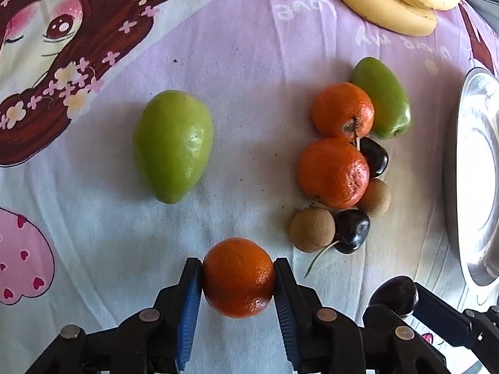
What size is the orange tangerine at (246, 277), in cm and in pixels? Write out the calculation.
Physical size ≈ 3.1 cm
Endpoints: (204, 278), (275, 277)
Size in the image = √((275 − 204)² + (278 − 277)²) = 71 px
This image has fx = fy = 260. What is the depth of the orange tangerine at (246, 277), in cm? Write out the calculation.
Distance = focal length × physical size ÷ size in the image = 260 × 3.1 ÷ 71 = 11.4 cm
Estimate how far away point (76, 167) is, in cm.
12.8
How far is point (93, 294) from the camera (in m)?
0.130
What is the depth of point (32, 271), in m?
0.122
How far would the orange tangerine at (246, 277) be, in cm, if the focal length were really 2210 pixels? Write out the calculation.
Distance = focal length × physical size ÷ size in the image = 2210 × 3.1 ÷ 71 = 96.5 cm
